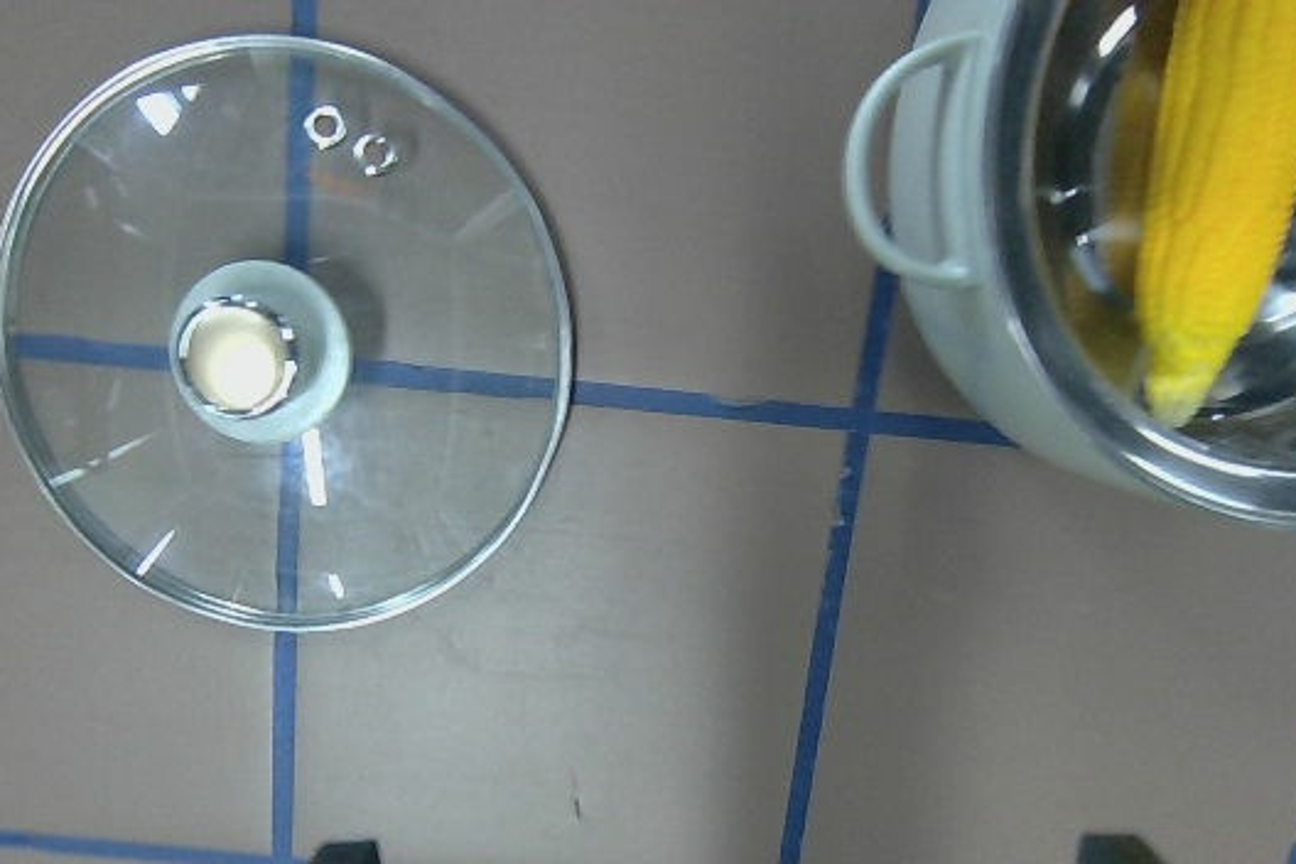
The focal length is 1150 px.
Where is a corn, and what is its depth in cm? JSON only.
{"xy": [1223, 197], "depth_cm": 37.2}
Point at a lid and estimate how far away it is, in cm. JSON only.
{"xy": [406, 440], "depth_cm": 49.1}
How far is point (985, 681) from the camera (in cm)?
52.0
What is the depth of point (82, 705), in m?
0.524
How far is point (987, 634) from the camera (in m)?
0.514
